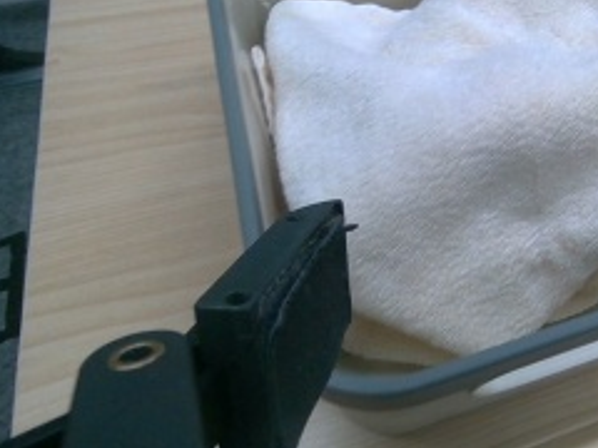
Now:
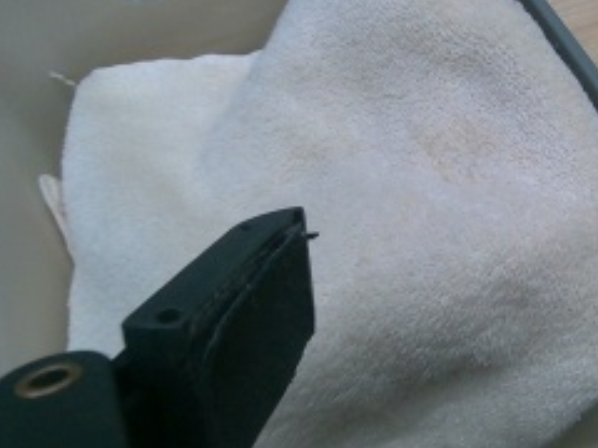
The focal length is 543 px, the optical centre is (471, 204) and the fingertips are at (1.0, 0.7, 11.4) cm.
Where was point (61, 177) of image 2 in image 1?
[266, 50]
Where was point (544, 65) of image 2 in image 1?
out of view
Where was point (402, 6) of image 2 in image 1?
out of view
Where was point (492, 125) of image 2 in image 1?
out of view
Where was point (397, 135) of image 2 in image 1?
[544, 34]
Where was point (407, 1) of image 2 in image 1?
out of view
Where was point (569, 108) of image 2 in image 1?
out of view
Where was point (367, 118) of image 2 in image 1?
[521, 26]
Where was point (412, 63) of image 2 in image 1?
out of view
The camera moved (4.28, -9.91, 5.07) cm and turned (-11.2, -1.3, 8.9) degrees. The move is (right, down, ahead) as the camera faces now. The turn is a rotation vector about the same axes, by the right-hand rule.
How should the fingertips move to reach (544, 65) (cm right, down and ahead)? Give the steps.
Same point in image 1: out of view, so can't triangulate
Depth by eye ≈ 15.1 cm
Right of the camera = (x − centre x) × depth / focal length = (544 − 471) × 15.1 / 543 = 2.0 cm
Down from the camera = (y − centre y) × depth / focal length = (65 − 204) × 15.1 / 543 = -3.9 cm
From the fingertips = (right, down, depth) − fingertips = (2.0, -3.9, 15.1) − (1.0, 0.7, 11.4) = (1.0, -4.6, 3.7) cm
Would the fingertips close on that exact spot? no
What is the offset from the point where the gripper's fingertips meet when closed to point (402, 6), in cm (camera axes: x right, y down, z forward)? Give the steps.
Same point in image 1: out of view, so can't triangulate
Depth by eye ≈ 16.3 cm
Right of the camera = (x − centre x) × depth / focal length = (402 − 471) × 16.3 / 543 = -2.1 cm
Down from the camera = (y − centre y) × depth / focal length = (6 − 204) × 16.3 / 543 = -5.9 cm
From the fingertips = (right, down, depth) − fingertips = (-2.1, -5.9, 16.3) − (1.0, 0.7, 11.4) = (-3.1, -6.6, 4.9) cm
Would the fingertips close on that exact spot? no
